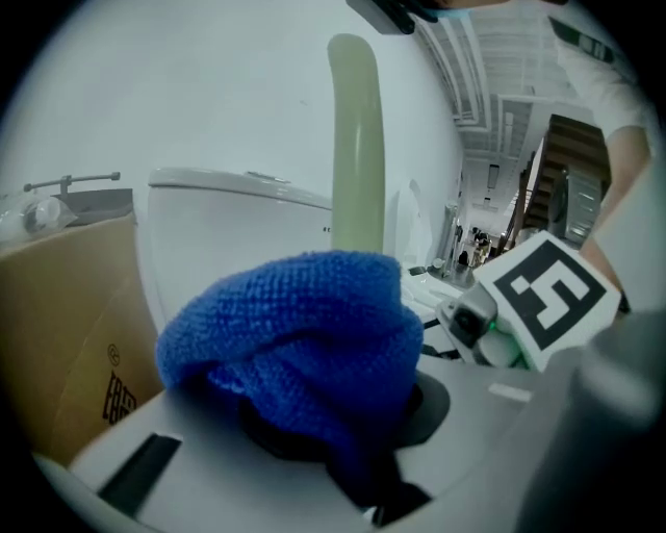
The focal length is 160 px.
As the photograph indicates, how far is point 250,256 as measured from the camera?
23.8cm

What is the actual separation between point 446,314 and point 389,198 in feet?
2.863

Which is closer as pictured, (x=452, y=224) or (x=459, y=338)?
(x=459, y=338)

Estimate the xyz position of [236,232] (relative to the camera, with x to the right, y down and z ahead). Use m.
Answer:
(-0.147, -0.050, 0.213)

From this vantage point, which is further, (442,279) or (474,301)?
(442,279)

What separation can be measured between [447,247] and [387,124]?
188.2 cm

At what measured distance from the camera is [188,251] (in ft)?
0.569

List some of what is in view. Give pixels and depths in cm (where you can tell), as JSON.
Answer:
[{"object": "blue cloth", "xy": [302, 344]}, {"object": "white toilet", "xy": [229, 223], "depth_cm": 20.1}]

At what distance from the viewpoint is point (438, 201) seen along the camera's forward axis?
1.518 m

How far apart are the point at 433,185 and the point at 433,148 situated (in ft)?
1.170

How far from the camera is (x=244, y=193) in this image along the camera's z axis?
0.654 ft

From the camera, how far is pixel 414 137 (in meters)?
0.844

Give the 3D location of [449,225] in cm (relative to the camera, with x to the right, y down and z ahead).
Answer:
(167.4, -59.3, 195.9)

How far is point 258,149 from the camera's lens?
1.157 ft

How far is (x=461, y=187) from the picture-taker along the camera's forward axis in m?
2.351

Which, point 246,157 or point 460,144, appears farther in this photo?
point 460,144

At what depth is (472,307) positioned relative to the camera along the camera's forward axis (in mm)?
78

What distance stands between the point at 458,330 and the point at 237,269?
0.933 ft
